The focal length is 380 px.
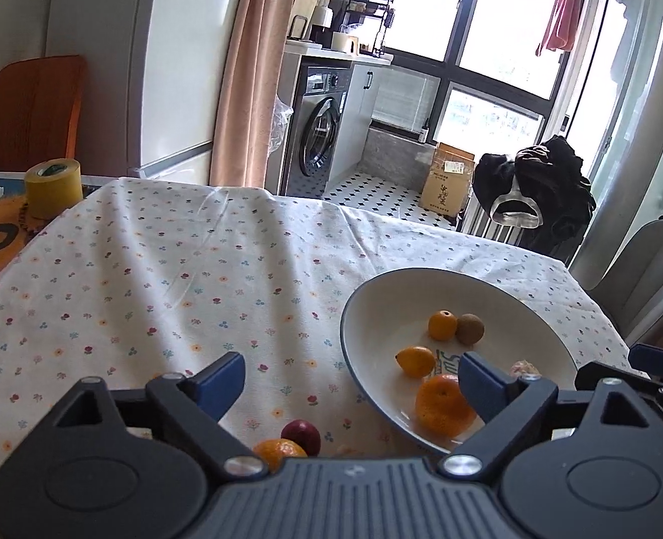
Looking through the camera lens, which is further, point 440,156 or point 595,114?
point 440,156

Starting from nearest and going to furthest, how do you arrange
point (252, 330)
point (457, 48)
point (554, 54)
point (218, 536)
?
point (218, 536) < point (252, 330) < point (554, 54) < point (457, 48)

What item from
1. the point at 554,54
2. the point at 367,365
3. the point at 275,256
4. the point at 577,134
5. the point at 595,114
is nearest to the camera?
the point at 367,365

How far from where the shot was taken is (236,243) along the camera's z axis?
38.5cm

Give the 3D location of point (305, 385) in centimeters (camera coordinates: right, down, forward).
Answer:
(-1.8, 8.0, 25.2)

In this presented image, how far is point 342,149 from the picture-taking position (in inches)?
90.60

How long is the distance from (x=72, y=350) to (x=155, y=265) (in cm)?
12.3

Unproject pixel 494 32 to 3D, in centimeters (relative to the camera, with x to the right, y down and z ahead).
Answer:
(112.1, -167.9, 206.2)

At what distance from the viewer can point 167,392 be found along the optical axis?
0.089 metres

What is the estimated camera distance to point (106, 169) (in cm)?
86.5

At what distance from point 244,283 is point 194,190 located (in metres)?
0.209

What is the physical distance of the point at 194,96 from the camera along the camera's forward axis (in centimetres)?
94.4

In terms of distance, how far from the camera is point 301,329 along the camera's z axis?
0.954ft

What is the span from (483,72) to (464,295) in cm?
258.1

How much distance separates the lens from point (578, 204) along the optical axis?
1.009 m

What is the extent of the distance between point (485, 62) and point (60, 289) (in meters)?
2.788

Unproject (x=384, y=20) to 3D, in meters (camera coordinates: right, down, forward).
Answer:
(0.355, -1.786, 2.228)

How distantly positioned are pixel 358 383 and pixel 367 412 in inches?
1.64

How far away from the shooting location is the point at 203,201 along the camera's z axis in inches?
17.83

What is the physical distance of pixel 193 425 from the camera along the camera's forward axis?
0.072 m

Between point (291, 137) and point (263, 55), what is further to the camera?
point (291, 137)

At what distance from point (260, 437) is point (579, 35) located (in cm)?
244.7

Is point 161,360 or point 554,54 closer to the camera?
point 161,360
